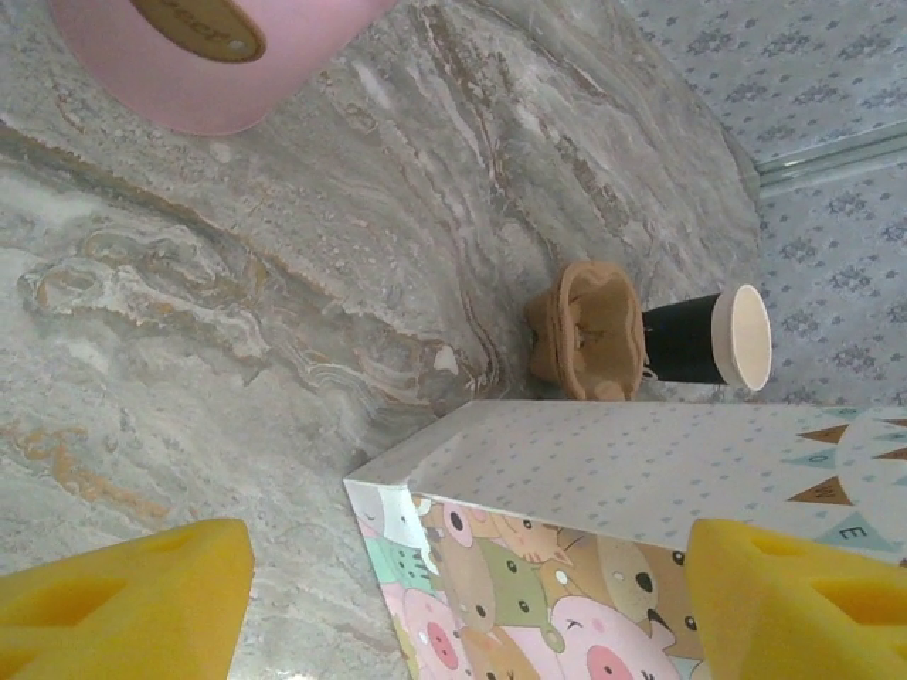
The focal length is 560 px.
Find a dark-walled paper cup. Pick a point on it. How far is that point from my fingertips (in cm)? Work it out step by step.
Where the fingertips would meet: pixel (468, 550), depth ≈ 9.3 cm
Dark-walled paper cup: pixel (713, 339), depth ≈ 43.9 cm
Ahead = object depth − fingertip depth = 43.9 − 9.3 = 34.6 cm
Right of the fingertips ≈ 19.9 cm
Down from the fingertips ≈ -3.6 cm
Straight-line distance = √(ahead² + right² + down²) = √(34.6² + 19.9² + (-3.6)²) = 40.1 cm
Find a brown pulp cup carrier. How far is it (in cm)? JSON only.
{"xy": [587, 319], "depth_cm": 45.2}
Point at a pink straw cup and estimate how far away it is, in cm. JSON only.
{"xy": [203, 67], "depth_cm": 21.1}
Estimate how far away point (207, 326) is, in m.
0.265
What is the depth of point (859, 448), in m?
0.188
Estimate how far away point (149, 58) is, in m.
0.214
